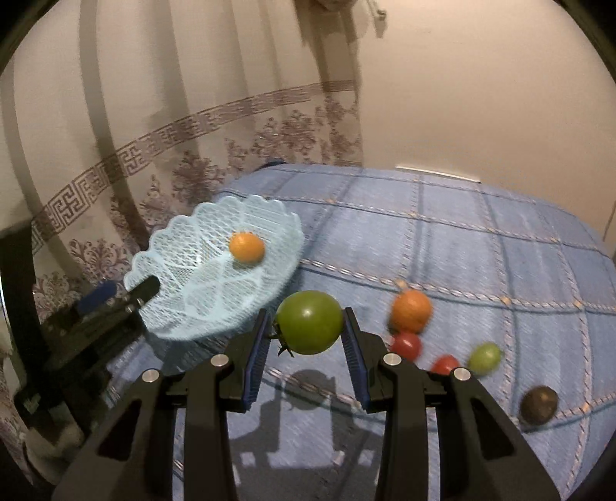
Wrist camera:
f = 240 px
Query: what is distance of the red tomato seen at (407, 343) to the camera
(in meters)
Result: 0.165 m
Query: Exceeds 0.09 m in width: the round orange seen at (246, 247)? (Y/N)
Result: N
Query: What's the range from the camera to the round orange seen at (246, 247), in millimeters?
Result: 267 mm
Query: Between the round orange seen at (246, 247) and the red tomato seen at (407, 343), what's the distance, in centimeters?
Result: 19.6 cm
